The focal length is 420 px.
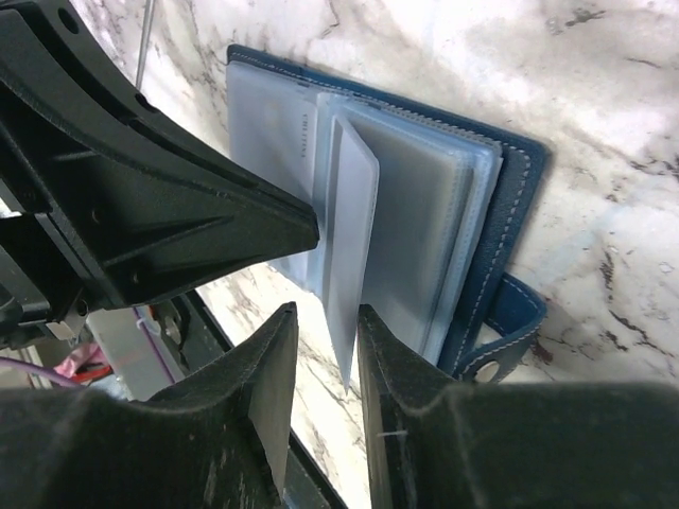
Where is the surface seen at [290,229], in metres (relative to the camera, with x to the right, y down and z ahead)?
(-0.021, -0.011, 0.167)

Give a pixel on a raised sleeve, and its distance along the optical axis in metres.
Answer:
[352, 247], 0.149 metres

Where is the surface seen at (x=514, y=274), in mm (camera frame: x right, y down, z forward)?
(55, 5, 132)

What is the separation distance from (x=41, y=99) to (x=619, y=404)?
0.142 meters

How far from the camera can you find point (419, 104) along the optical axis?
5.33 inches

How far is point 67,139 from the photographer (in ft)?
0.424

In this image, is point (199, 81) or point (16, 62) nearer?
point (16, 62)

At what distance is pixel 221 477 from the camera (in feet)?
0.197

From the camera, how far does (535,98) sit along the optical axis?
0.111 metres

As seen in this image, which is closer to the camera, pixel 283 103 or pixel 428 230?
pixel 428 230

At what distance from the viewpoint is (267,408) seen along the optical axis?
0.089 meters

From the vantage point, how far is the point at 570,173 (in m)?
0.111

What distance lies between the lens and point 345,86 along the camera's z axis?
0.155 meters

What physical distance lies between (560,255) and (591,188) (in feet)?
0.069

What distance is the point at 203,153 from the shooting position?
0.511 feet

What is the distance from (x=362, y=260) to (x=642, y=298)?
0.263ft

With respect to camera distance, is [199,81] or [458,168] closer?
[458,168]

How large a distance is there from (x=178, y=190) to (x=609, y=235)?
0.136 m
